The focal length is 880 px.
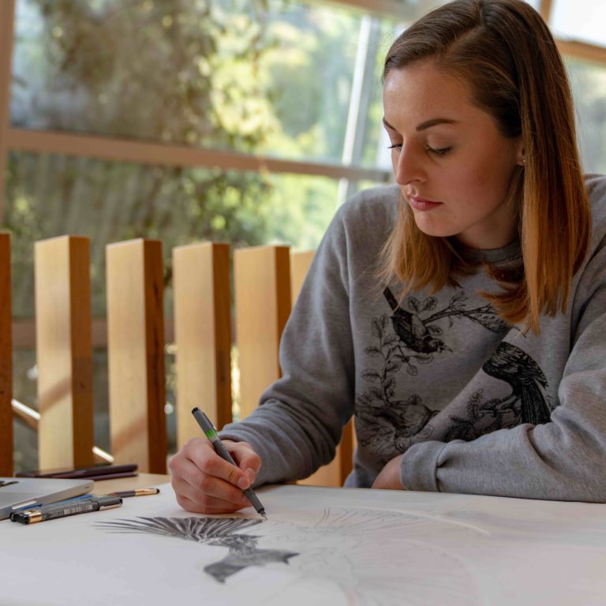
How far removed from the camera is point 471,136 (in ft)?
4.11

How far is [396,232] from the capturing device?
1.44m

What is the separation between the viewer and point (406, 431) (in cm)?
143

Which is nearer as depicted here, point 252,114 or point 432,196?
point 432,196

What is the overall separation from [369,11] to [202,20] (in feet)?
2.41

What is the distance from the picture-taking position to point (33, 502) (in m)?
1.10

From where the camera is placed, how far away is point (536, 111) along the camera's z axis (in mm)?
1260

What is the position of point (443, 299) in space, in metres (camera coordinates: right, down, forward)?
(0.23, -0.01, 1.42)

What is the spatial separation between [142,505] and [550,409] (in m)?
0.62

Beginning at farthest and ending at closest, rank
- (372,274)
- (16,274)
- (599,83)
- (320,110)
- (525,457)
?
(599,83)
(320,110)
(16,274)
(372,274)
(525,457)

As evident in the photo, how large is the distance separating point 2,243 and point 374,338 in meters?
0.69

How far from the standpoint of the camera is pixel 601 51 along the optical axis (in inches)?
166

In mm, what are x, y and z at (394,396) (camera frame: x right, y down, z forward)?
(150, 153, 1442)

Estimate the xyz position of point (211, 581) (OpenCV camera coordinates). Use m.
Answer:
(-0.08, 0.25, 0.78)

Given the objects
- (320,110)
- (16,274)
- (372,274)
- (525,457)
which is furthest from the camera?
(320,110)

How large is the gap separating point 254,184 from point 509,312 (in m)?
2.29

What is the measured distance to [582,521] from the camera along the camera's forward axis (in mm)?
996

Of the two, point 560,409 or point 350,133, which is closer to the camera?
point 560,409

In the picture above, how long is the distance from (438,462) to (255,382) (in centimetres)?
73

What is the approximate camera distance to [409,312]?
4.74ft

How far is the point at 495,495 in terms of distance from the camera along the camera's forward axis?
1.14m

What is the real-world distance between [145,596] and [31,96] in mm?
2456

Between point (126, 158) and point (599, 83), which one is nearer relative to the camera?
point (126, 158)
